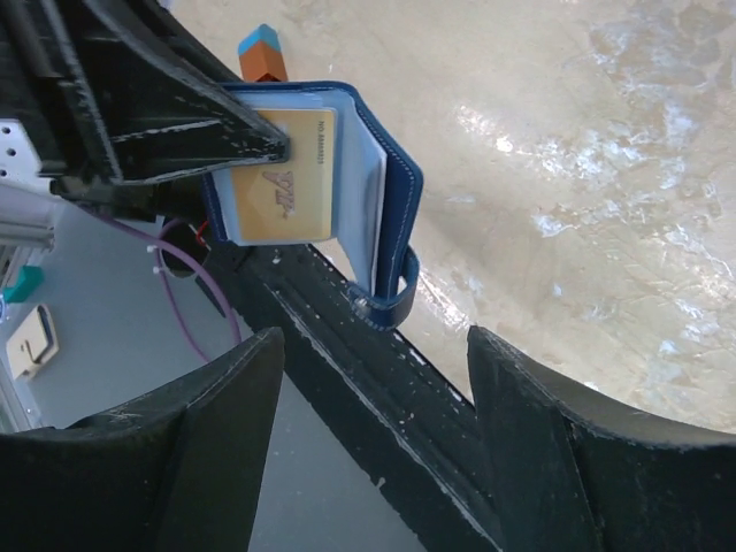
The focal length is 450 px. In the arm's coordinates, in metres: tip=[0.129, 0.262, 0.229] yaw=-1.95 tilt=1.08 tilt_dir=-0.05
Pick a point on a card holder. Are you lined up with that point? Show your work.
Card holder: pixel (380, 309)
Spot straight below the gripper: (526, 335)
Gap right in the picture: about -0.029 m
Gap up in the picture: about 0.012 m
Picture right, in the arm's axes = (cos(yaw), sin(yaw)) = (cos(-1.95), sin(-1.95)) = (-0.370, -0.929)
Picture up, in the arm's axes = (-sin(yaw), cos(yaw)) = (0.929, -0.370)
Move = gap right * picture right + gap up * picture up = -0.029 * (-0.370, -0.929) + 0.012 * (0.929, -0.370) = (0.022, 0.023) m
New position = tip + move = (0.129, 0.262) + (0.022, 0.023) = (0.151, 0.285) m
Length of the move = sqrt(0.022^2 + 0.023^2) = 0.032 m
Lined up (within 0.02 m)? 0.032 >= 0.02, so no
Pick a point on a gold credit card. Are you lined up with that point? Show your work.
Gold credit card: pixel (284, 198)
Spot straight below the gripper: (526, 335)
Gap right in the picture: about -0.090 m
Gap up in the picture: about 0.075 m
Picture right, in the arm's axes = (cos(yaw), sin(yaw)) = (cos(-1.95), sin(-1.95)) = (-0.370, -0.929)
Picture up, in the arm's axes = (-sin(yaw), cos(yaw)) = (0.929, -0.370)
Move = gap right * picture right + gap up * picture up = -0.090 * (-0.370, -0.929) + 0.075 * (0.929, -0.370) = (0.103, 0.056) m
New position = tip + move = (0.129, 0.262) + (0.103, 0.056) = (0.232, 0.318) m
Length of the move = sqrt(0.103^2 + 0.056^2) = 0.117 m
Lined up (within 0.02 m)? 0.117 >= 0.02, so no
